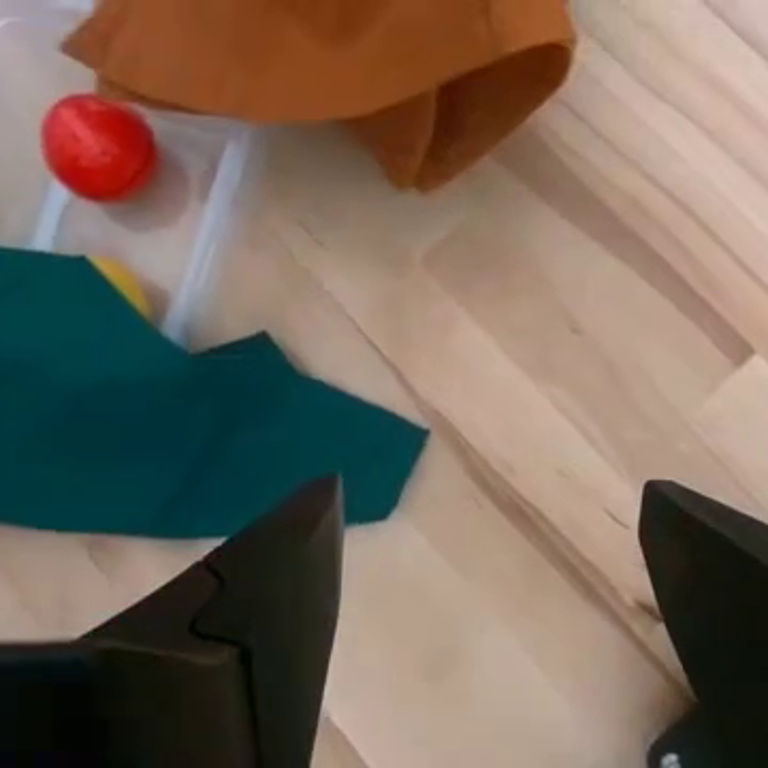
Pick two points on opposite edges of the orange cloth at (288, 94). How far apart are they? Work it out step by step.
Real span ≈ 20.2 cm
Edges: (116, 94), (549, 94)
Span in pixels = 549 - 116 = 433 px
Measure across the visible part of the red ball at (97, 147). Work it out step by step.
Real span ≈ 5.4 cm
Edges: (43, 147), (154, 147)
Span in pixels = 154 - 43 = 111 px
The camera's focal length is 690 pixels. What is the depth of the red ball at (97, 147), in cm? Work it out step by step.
Depth = focal length × real span / span in pixels = 690 × 5.4 / 111 = 33.6 cm
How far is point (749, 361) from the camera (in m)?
0.35
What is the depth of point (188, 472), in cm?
33.5
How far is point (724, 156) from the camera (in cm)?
36.4
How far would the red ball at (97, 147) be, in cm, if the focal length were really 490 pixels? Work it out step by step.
Depth = focal length × real span / span in pixels = 490 × 5.4 / 111 = 23.8 cm
